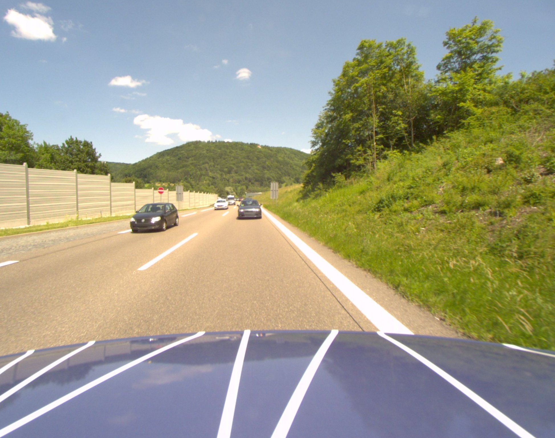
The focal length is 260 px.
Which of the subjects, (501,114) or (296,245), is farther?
(501,114)

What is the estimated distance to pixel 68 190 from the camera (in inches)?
718

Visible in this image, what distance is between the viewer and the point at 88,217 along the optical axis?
67.1 feet

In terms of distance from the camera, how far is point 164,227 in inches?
500

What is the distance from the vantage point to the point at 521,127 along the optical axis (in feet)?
56.4

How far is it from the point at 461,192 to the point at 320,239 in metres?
5.66

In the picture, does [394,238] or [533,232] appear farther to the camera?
[394,238]

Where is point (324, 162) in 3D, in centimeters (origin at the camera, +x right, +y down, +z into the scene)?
(497, -637, 2946)

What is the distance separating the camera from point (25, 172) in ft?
48.7

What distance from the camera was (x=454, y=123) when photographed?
2284 cm

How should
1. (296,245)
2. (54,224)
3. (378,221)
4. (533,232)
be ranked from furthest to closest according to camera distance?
(54,224) → (378,221) → (296,245) → (533,232)

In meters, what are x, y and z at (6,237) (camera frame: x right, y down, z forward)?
(-12.46, 0.88, 10.55)

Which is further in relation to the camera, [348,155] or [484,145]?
[348,155]

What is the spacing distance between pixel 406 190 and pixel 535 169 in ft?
15.2

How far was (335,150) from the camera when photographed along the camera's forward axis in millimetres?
31092

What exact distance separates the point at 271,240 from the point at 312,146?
31.7m

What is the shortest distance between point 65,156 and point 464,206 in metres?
60.7

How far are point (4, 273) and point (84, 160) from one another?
182 ft

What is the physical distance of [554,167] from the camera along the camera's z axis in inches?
375

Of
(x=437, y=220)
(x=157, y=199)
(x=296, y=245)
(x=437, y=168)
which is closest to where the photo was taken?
(x=296, y=245)

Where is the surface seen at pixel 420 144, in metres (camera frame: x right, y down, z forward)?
(13.51, -7.29, 26.35)

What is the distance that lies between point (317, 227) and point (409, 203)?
199 inches

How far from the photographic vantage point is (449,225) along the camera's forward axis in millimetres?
9156
